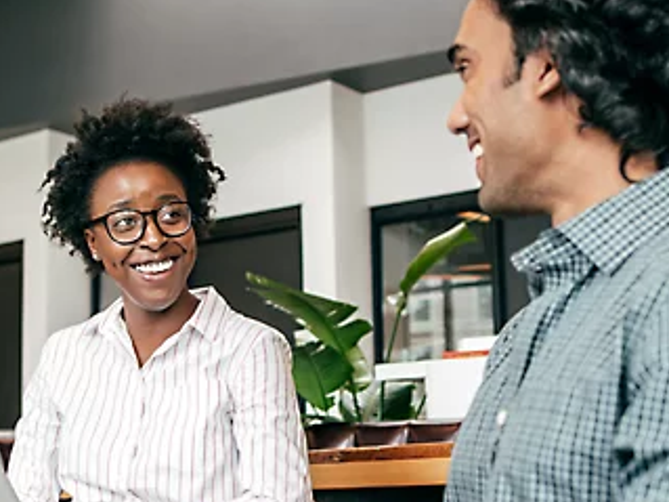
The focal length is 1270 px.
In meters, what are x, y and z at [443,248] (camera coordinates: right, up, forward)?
(0.37, 0.01, 4.27)

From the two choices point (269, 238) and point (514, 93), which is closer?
point (514, 93)

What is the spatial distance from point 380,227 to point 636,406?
217 inches

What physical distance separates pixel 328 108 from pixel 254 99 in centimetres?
51

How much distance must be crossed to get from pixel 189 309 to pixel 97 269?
389 millimetres

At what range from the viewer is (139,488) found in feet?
6.51

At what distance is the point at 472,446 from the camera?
1.19m

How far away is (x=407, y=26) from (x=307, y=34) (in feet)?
1.71

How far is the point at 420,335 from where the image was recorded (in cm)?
638

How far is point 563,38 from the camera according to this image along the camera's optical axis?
3.76ft

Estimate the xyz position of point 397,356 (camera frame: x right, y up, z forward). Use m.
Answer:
(0.32, -0.53, 6.36)

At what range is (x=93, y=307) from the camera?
7.15 meters

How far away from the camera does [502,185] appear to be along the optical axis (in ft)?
3.96

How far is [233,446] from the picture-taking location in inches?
79.6

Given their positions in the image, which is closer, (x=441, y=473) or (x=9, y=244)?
(x=441, y=473)

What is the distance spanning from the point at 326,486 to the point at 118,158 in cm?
71

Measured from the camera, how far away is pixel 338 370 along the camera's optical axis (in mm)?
3830

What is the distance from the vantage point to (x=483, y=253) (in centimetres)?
622

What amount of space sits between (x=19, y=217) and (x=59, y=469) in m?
5.26

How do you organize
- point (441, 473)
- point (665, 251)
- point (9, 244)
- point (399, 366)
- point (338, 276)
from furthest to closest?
point (9, 244) > point (338, 276) > point (399, 366) > point (441, 473) > point (665, 251)

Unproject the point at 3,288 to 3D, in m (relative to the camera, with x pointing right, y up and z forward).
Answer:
(-1.97, -0.22, 7.53)

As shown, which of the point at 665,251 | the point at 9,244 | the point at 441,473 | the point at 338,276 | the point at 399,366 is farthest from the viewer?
the point at 9,244

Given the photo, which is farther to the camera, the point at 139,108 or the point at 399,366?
the point at 399,366
